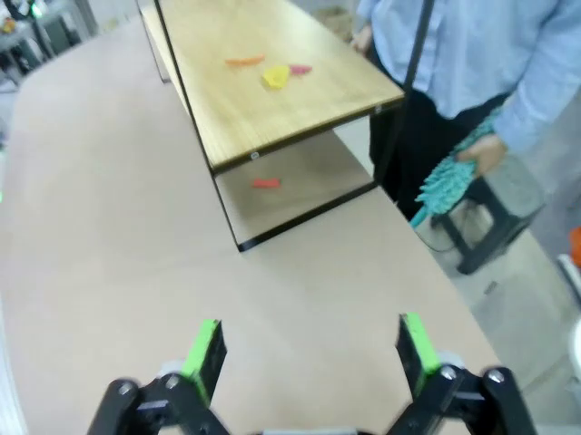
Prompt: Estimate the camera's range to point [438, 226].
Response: 135.2 cm.

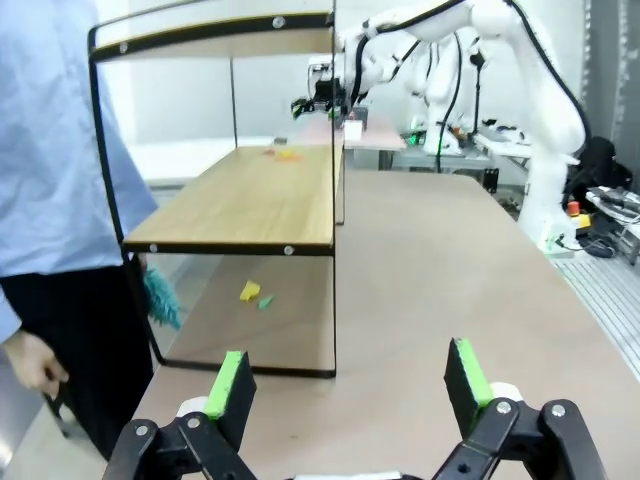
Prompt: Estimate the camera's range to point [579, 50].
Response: 277.6 cm.

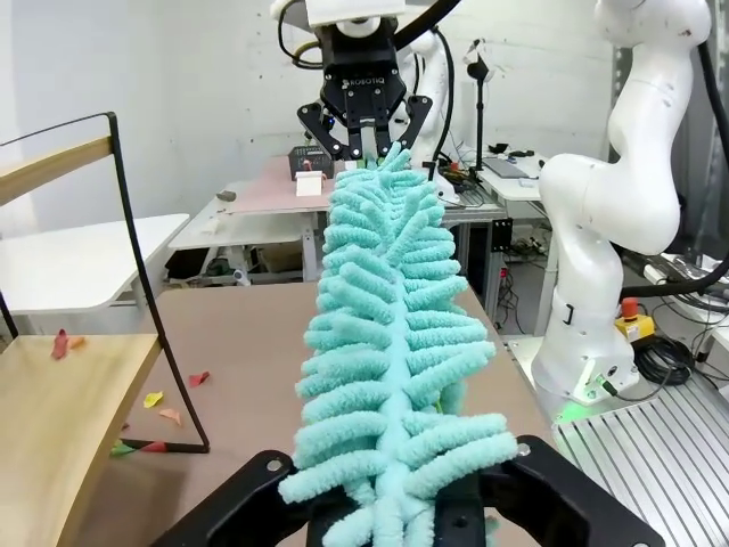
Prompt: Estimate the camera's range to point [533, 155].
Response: 235.8 cm.

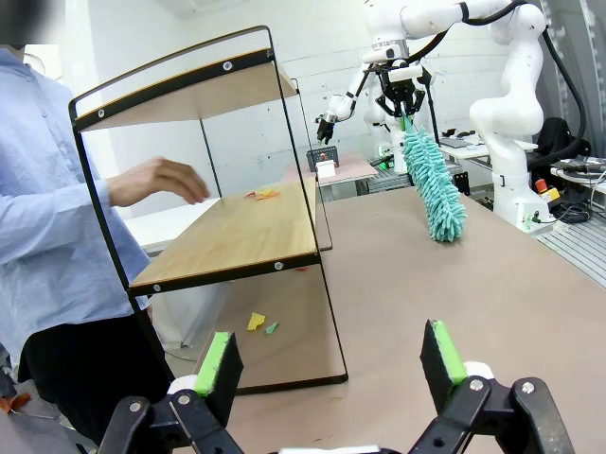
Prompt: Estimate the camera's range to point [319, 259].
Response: 30.7 cm.

